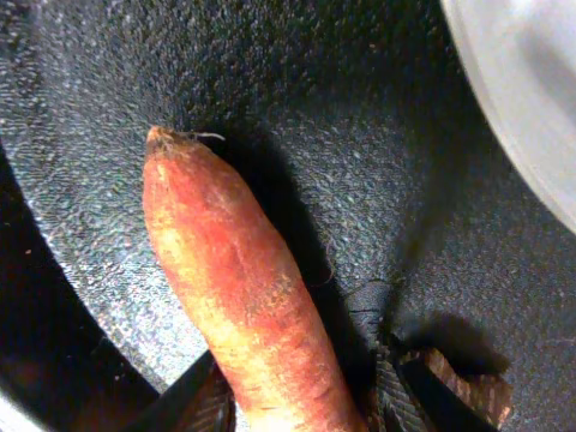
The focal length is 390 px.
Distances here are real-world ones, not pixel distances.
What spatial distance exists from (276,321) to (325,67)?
4.7 centimetres

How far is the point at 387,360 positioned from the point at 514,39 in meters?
0.067

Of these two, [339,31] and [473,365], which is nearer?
[339,31]

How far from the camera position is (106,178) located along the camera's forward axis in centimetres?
7.4

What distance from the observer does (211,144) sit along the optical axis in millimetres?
73

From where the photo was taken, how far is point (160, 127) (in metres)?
0.069

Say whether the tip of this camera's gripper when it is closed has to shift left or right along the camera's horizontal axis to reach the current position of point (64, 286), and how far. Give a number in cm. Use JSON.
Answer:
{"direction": "left", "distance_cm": 5.2}

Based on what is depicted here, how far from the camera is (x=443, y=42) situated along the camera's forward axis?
6.6cm

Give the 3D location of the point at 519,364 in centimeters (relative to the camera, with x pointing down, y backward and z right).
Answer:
(4.5, -11.3, 7.0)

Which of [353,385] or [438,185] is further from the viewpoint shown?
[353,385]

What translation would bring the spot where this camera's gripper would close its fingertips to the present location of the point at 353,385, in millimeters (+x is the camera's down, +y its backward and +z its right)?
(13, -12, 14)

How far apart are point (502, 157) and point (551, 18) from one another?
0.086 feet

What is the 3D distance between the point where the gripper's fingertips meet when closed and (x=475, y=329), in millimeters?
48

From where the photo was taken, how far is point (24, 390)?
7.9 centimetres

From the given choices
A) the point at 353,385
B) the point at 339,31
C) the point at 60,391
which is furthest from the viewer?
the point at 353,385

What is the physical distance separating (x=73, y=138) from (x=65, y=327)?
4.2cm

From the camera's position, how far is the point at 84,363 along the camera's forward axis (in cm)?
8.9

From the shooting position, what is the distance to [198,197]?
0.066 m

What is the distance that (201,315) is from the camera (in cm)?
7.2

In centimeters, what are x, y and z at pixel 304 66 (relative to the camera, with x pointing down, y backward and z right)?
(-2.6, -6.7, 0.3)

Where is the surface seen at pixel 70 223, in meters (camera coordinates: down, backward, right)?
(0.002, -0.078, -0.042)

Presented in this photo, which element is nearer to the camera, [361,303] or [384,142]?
[384,142]

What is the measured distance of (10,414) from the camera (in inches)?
3.05

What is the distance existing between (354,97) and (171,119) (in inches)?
1.30

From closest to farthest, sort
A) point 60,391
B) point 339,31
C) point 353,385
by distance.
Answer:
point 339,31 → point 60,391 → point 353,385

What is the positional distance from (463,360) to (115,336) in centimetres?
9.4

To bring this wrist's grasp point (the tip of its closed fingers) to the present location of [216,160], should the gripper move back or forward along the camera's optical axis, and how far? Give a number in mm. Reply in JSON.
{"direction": "back", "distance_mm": 25}
